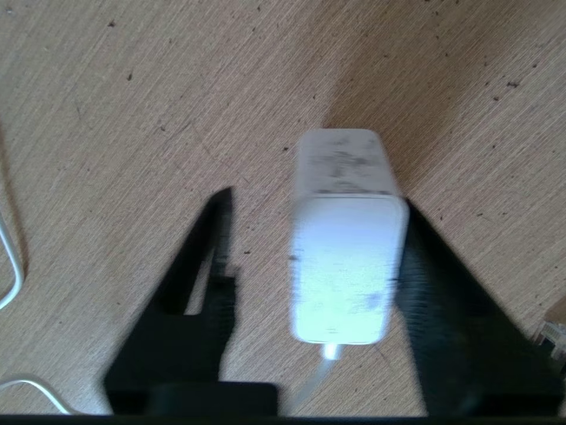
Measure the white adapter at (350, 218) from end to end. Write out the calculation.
True span ≈ 7.2 cm
Edge pixels: (346, 344), (354, 129)
Span in the image = √((354 - 346)² + (344 - 129)²) = 215 px
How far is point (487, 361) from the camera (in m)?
0.076
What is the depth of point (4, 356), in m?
0.190
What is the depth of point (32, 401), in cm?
19.6
